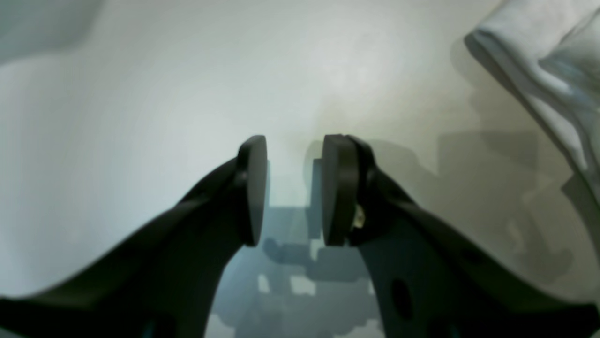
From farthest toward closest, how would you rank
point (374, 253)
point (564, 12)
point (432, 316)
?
point (564, 12) → point (374, 253) → point (432, 316)

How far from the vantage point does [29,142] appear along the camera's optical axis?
0.17 metres

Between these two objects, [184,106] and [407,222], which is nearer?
[407,222]

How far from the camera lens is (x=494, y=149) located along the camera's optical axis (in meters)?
0.14

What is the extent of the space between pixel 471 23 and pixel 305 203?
0.14 meters

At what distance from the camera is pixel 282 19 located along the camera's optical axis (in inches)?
5.80

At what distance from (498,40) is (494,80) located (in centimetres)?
2.0

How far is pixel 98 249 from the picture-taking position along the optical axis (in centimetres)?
16.8

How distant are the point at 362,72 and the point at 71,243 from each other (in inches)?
8.62

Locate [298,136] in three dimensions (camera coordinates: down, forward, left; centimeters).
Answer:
(-2.1, 15.0, 0.4)

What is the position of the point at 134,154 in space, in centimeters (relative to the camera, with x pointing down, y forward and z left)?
(-1.1, 16.1, 10.8)

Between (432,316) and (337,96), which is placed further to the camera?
(337,96)

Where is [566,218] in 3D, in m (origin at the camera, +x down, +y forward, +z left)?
(0.026, 0.138, -0.144)

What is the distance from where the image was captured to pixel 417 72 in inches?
5.58

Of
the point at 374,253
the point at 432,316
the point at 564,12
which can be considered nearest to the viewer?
the point at 432,316

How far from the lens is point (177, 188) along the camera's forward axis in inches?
6.28

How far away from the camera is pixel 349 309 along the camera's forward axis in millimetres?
154

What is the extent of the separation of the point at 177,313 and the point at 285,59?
0.438 ft

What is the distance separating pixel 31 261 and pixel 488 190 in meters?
0.30

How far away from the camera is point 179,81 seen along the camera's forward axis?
6.12 inches

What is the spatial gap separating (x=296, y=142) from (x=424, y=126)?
0.240ft

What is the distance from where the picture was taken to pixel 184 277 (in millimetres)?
67

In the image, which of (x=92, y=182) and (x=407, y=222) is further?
(x=92, y=182)
